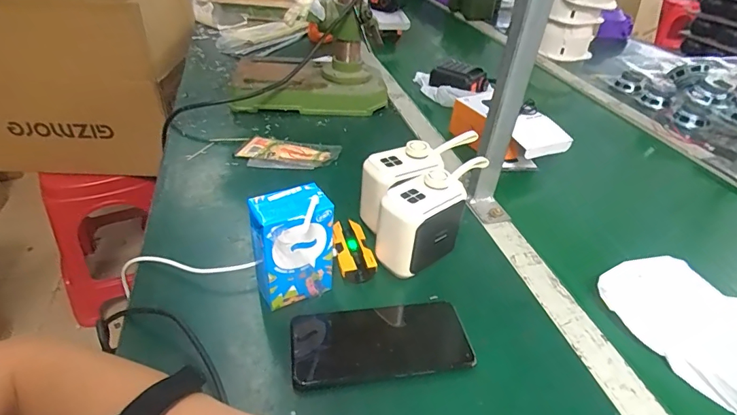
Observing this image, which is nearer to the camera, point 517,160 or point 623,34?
point 517,160

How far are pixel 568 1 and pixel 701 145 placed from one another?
49.4cm

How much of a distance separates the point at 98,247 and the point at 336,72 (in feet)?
4.401

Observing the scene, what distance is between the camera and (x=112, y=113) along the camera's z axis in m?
1.155

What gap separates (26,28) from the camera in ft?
3.243

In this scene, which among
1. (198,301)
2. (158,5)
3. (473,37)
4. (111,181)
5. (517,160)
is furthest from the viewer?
(473,37)

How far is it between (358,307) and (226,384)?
0.137 metres

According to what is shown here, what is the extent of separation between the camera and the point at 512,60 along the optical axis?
463 millimetres

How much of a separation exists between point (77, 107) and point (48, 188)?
9.38 inches

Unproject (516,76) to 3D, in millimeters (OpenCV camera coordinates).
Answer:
(162, -144, 476)

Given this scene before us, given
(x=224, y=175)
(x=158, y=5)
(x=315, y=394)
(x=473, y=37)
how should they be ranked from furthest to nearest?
(x=473, y=37) > (x=158, y=5) > (x=224, y=175) > (x=315, y=394)

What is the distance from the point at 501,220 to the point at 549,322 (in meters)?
0.163

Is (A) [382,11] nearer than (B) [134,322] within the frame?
No

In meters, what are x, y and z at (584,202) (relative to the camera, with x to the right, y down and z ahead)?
(0.519, -0.012, 1.044)

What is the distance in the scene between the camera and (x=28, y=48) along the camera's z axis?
3.456ft

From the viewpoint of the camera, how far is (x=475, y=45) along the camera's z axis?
1.612 metres

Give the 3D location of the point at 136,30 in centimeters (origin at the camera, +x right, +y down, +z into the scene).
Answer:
(-55.9, -42.5, 104.6)

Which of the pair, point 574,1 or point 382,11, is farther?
point 382,11

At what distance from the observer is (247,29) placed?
1168 mm

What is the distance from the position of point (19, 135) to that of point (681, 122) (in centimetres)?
154.0

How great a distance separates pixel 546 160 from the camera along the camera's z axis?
3.653ft

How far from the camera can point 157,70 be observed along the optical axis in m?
1.133

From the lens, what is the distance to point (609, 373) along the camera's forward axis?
38.3 cm
